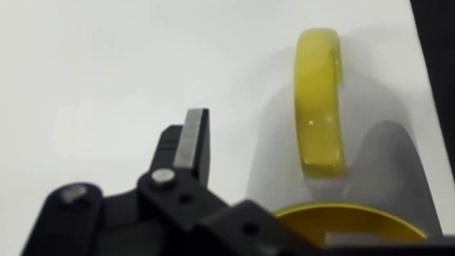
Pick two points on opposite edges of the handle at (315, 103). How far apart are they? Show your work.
True size ≈ 1.5 cm
Edges: (294, 104), (338, 103)
Apparent size = √((338 - 294)² + (104 - 103)²) = 44 px
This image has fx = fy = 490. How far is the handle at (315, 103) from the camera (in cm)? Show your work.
Distance from the camera = focal length × true size / apparent size = 490 × 1.5 / 44 = 16.7 cm
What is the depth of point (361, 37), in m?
0.237
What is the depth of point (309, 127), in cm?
16.4
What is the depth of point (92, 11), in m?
0.253
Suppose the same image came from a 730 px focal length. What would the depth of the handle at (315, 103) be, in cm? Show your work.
Distance from the camera = focal length × true size / apparent size = 730 × 1.5 / 44 = 24.9 cm
